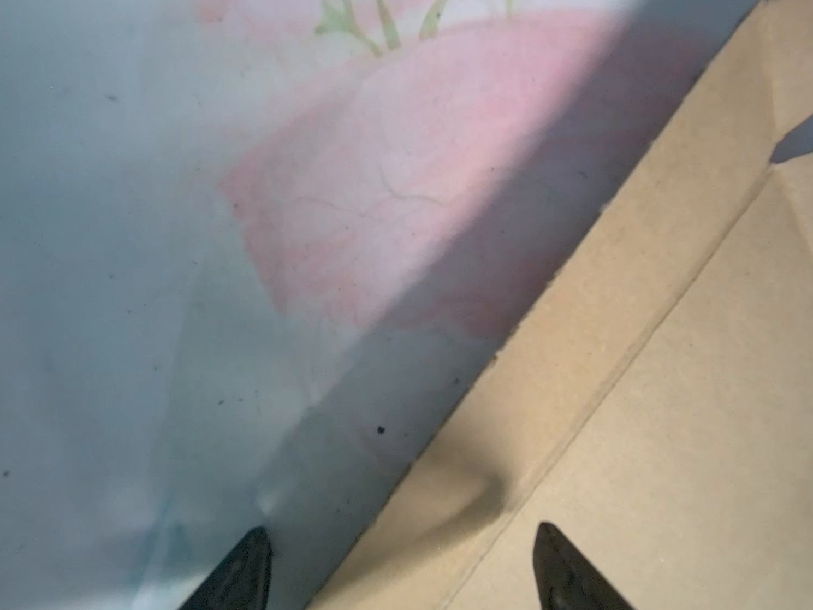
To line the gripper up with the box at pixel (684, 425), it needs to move 9.4 cm to the right.
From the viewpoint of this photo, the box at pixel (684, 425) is 12.0 cm away.
